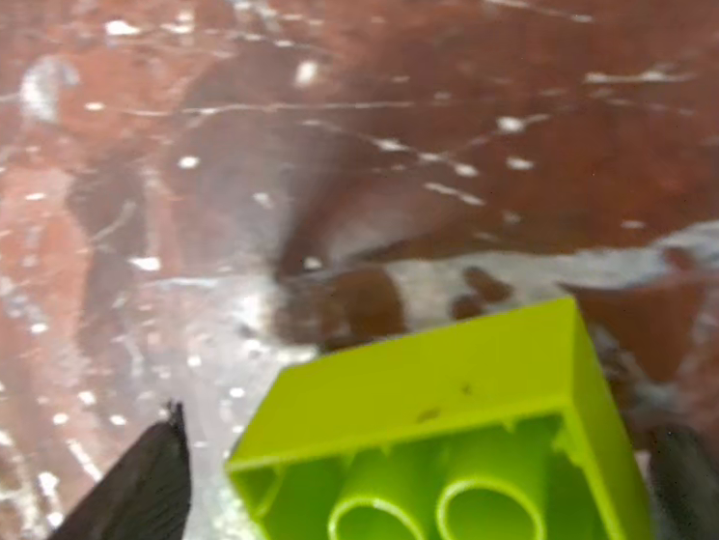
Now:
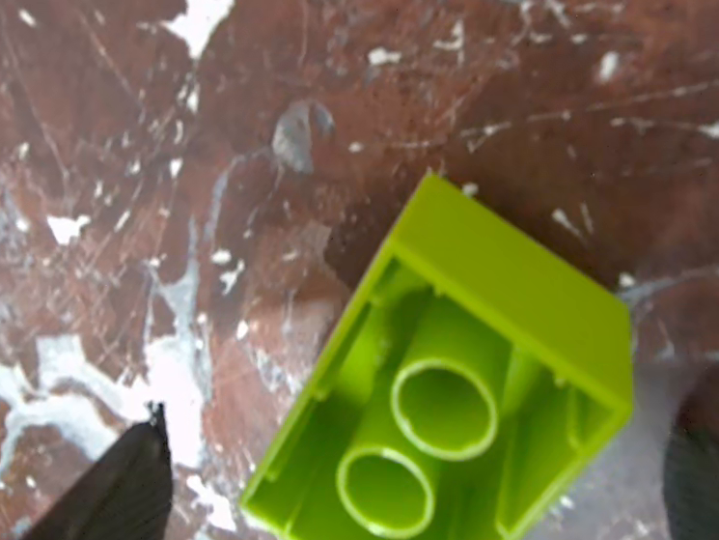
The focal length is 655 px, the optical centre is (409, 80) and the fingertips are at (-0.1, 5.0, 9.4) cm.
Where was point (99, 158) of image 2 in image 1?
out of view
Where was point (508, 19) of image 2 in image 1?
[225, 15]
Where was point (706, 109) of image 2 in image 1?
[382, 125]
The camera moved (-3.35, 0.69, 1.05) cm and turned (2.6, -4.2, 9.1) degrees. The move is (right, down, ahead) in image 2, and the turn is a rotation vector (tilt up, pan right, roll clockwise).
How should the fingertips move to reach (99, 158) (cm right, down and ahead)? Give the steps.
In image 1: out of view, so can't triangulate
Depth ≈ 11.3 cm
Right of the camera = (x - centre x) × depth / focal length = (99 - 409) × 11.3 / 655 = -5.3 cm
Down from the camera = (y - centre y) × depth / focal length = (158 - 80) × 11.3 / 655 = 1.3 cm
From the fingertips = (right, down, depth) - fingertips = (-5.3, 1.3, 11.3) - (-0.1, 5.0, 9.4) = (-5.2, -3.7, 1.9) cm
Between the fingers? no
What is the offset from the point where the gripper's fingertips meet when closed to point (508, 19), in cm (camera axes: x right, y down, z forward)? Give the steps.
In image 1: (225, 15)
Lens distortion: small
Without the rotation = (225, 15) rotated by (-2.6, 4.2, -9.1) degrees = (271, 71)
Shift in x = 271 - 508 = -237 px
Pixels from centre = 271 - 409 = -138 px
Depth = (focal length × move right - pixels from centre × move ahead) / shift = (655 × (-3.35) - (-138) × 1.05) / (-237) = (-2194.25 - (-144.9)) / (-237) = -2049.35 / (-237) = 8.6 cm
Right of the camera = (x - centre x) × depth / focal length = (508 - 409) × 8.6 / 655 = 1.3 cm
Down from the camera = (y - centre y) × depth / focal length = (19 - 80) × 8.6 / 655 = -0.8 cm
From the fingertips = (right, down, depth) - fingertips = (1.3, -0.8, 8.6) - (-0.1, 5.0, 9.4) = (1.4, -5.8, -0.8) cm
Between the fingers? no
